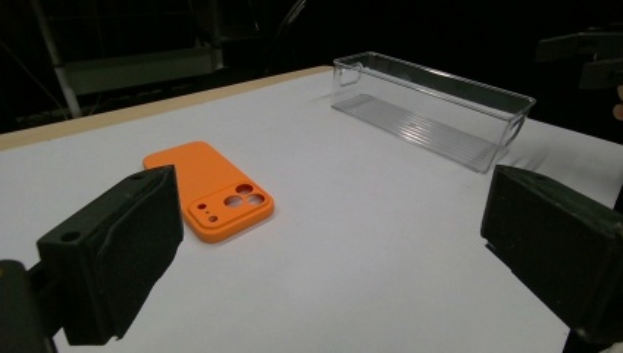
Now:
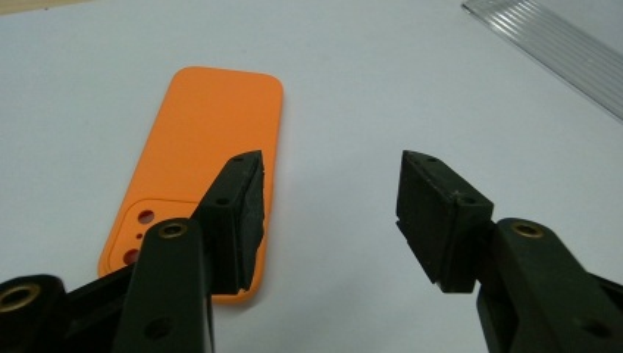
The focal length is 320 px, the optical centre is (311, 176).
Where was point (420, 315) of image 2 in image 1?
[301, 256]
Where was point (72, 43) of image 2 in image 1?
[68, 154]
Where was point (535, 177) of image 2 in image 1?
[376, 184]
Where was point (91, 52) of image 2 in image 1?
[82, 157]
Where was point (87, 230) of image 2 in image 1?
hidden
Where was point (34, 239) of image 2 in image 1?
hidden
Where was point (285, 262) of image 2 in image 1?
[215, 243]
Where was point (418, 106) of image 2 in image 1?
[301, 159]
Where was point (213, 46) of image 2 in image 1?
[165, 145]
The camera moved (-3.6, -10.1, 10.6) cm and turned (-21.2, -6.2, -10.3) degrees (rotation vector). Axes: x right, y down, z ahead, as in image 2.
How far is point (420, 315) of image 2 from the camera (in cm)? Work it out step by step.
In image 1: (301, 256)
Lens distortion: small
With the camera's turn undone = (301, 256) rotated by (21.2, 6.2, 10.3) degrees = (332, 136)
Shift in y = 136 - 315 = -179 px
Pixels from centre = 136 - 176 = -40 px
Depth = (focal length · move down - pixels from centre · move ahead) / shift = (320 · (-10.1) - (-40) · 10.6) / (-179) = (-3232 - (-424)) / (-179) = -2808 / (-179) = 15.7 cm
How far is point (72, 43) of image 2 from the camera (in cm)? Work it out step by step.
In image 1: (68, 154)
Lens distortion: small
With the camera's turn undone = (68, 154) rotated by (21.2, 6.2, 10.3) degrees = (112, -11)
Shift in y = -11 - 43 = -54 px
Pixels from centre = -11 - 176 = -187 px
Depth = (focal length · move down - pixels from centre · move ahead) / shift = (320 · (-10.1) - (-187) · 10.6) / (-54) = (-3232 - (-1982.2)) / (-54) = -1249.8 / (-54) = 23.1 cm
